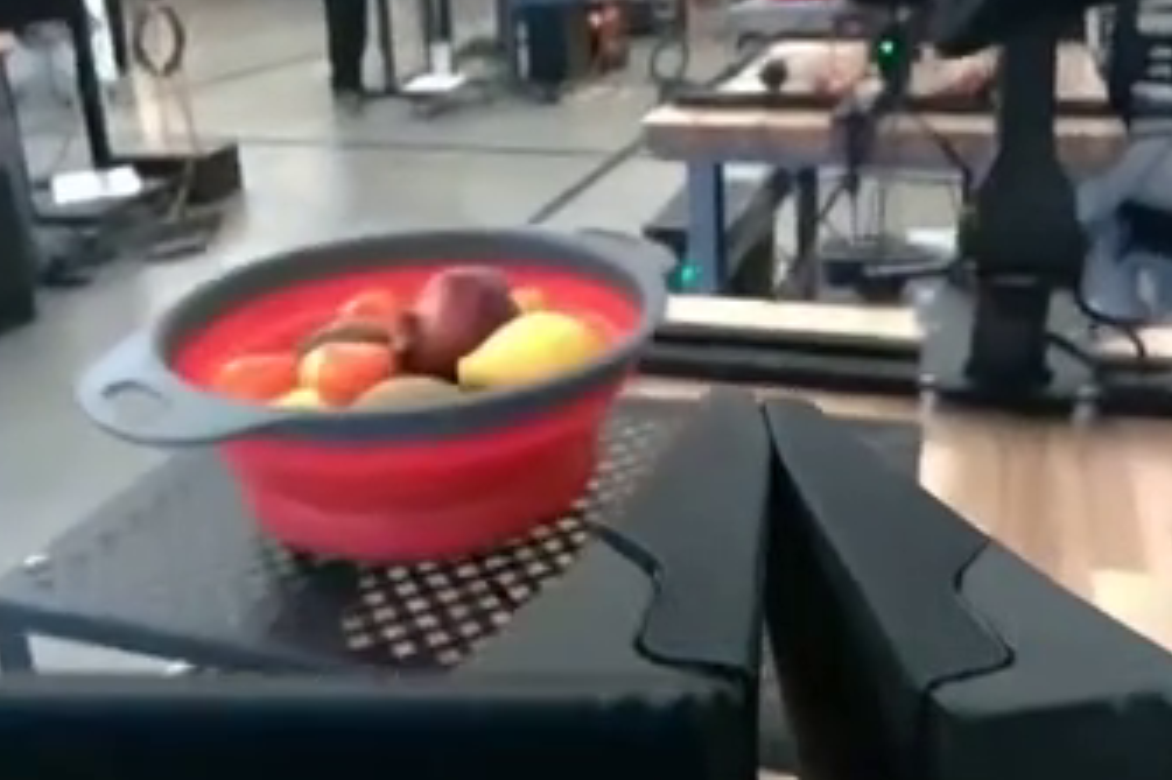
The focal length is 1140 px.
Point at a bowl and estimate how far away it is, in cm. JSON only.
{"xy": [418, 484], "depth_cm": 37.2}
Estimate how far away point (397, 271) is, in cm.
52.0
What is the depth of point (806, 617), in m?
0.086
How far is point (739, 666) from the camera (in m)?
0.060
